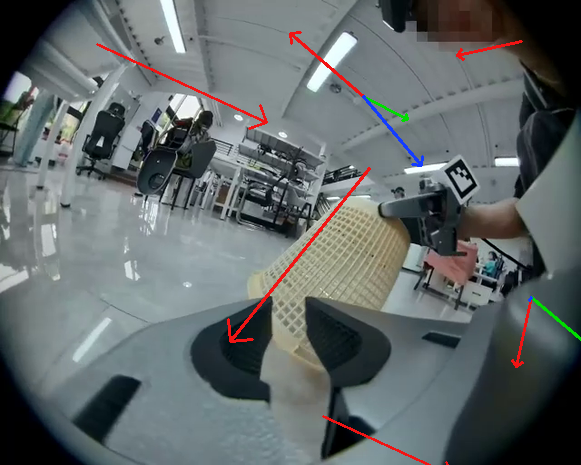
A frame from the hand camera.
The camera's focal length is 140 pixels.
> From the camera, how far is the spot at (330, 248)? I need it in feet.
0.6ft.
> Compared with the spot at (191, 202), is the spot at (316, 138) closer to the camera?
Nope.
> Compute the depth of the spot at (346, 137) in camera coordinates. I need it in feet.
10.4ft.
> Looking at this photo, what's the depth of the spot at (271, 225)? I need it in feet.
8.9ft.
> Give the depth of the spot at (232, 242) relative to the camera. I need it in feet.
2.8ft.
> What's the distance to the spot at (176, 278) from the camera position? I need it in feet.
1.0ft.
